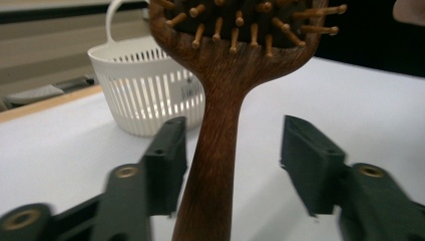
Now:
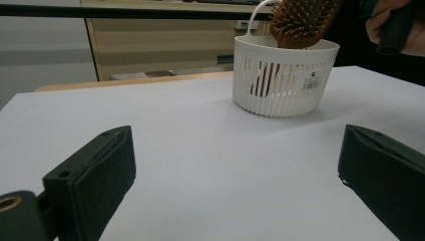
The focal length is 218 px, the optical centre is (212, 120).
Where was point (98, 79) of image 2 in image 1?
out of view
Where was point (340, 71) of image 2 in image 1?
hidden
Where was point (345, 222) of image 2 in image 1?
out of view
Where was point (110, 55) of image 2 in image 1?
out of view
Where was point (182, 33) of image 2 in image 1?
[82, 32]
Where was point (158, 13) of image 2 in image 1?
[35, 14]
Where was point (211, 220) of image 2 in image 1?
out of view
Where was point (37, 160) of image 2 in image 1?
out of view
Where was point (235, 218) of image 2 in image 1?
out of view
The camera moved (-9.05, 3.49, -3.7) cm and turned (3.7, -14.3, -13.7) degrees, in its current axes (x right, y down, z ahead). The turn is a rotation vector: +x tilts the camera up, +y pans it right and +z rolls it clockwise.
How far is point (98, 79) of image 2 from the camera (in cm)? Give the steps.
Match in image 1: out of view, so can't triangulate
Depth by eye: about 131.9 cm
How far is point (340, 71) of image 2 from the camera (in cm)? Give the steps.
Match in image 1: hidden, so can't triangulate
Depth by eye: about 57.3 cm
